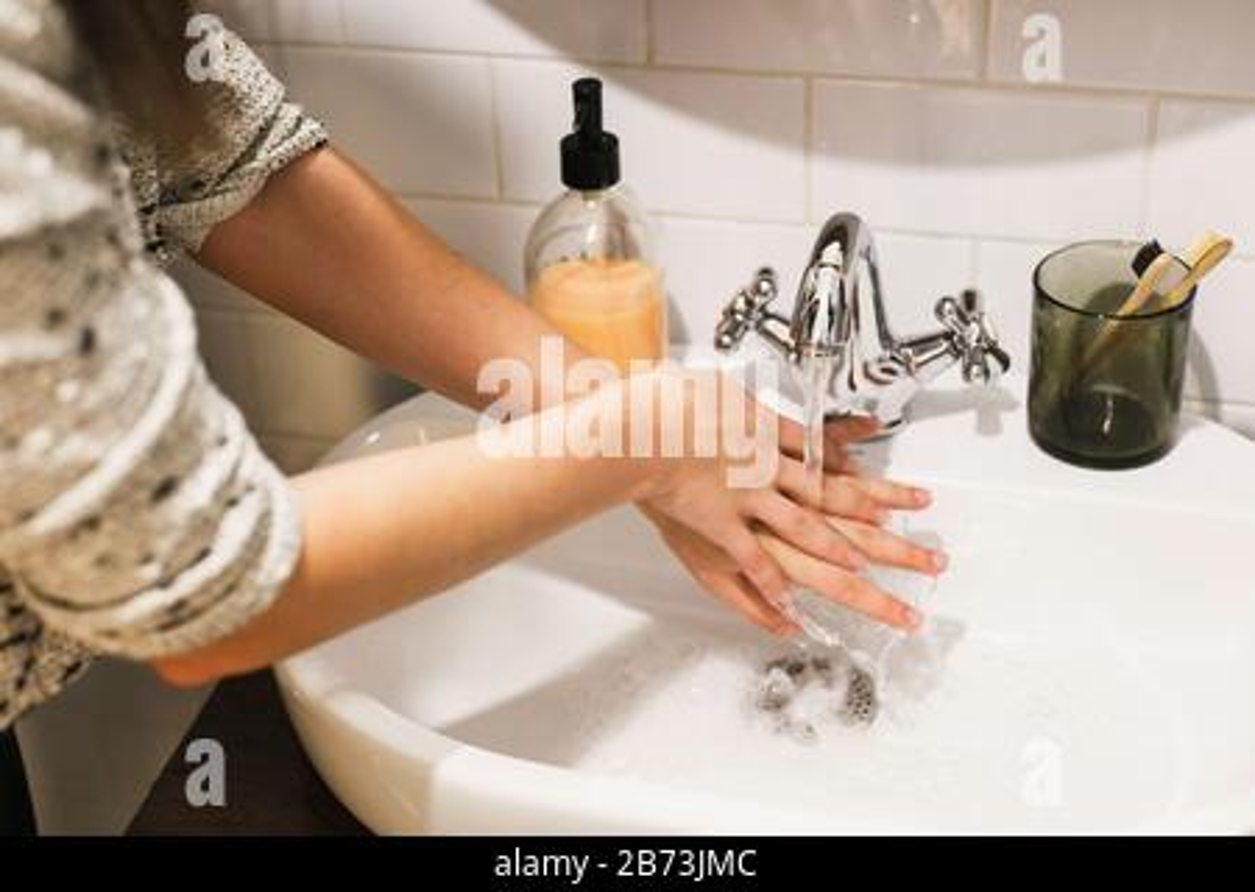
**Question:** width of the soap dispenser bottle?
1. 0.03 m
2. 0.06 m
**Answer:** 2. 0.06 m

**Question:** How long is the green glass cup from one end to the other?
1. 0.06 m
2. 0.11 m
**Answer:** 2. 0.11 m

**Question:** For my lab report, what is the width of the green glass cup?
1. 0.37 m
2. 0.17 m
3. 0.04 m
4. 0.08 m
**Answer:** 4. 0.08 m

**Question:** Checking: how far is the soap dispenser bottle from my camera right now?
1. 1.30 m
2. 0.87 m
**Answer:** 1. 1.30 m

